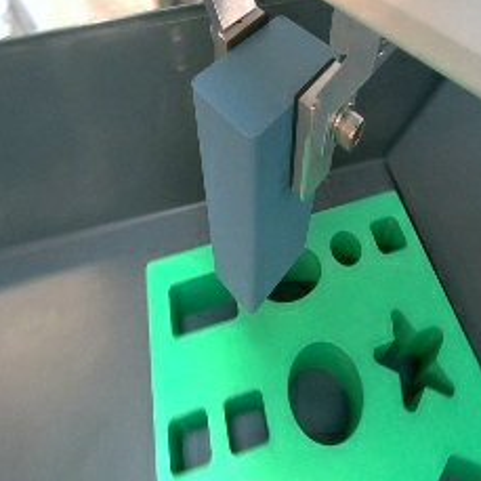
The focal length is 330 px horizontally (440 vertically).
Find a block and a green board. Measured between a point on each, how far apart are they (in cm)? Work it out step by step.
Block: at (244, 101), depth ≈ 11.2 cm
Green board: at (364, 305), depth ≈ 25.6 cm
Gap across the image ≈ 12.0 cm
Depth gap = 25.6 - 11.2 = 14.4 cm
Distance = √(gap across the image² + depth gap²) = √(12.0² + 14.4²) = 18.7 cm
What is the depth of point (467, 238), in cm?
29.9
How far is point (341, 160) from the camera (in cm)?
37.7
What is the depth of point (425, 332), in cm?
25.1
